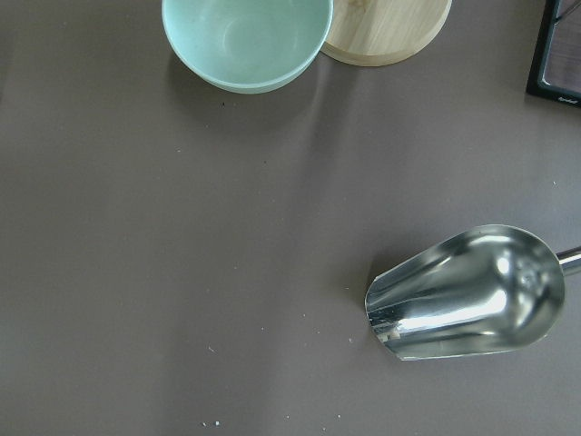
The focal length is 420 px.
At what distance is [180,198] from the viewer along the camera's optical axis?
37.2cm

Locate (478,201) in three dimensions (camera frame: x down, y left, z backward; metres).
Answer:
(-0.014, -0.164, -0.367)

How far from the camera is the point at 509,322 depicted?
0.328 m

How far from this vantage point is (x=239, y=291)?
0.363 metres

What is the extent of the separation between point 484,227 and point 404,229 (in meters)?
0.064

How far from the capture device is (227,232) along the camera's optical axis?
1.207ft

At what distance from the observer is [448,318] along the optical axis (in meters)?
0.336

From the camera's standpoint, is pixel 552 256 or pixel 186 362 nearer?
pixel 552 256

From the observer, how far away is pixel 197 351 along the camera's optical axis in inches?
14.13

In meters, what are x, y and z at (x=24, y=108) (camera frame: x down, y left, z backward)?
(-0.099, 0.244, -0.383)

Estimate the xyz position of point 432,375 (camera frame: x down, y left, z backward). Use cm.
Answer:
(13.4, -11.9, -35.3)

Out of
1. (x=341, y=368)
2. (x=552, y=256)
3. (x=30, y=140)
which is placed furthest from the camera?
(x=30, y=140)

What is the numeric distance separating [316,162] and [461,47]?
16.8cm

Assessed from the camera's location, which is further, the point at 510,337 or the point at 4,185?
the point at 4,185

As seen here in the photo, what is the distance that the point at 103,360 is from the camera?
360 millimetres

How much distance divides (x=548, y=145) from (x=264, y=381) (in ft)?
1.054

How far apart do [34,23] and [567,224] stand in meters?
0.516

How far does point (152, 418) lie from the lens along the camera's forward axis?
13.95 inches

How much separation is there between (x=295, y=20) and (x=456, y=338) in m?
0.300

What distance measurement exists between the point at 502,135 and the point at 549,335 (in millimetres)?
176

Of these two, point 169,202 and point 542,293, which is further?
point 169,202

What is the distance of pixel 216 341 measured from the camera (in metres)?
0.359

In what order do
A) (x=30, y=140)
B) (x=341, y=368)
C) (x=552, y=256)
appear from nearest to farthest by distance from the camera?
(x=552, y=256)
(x=341, y=368)
(x=30, y=140)
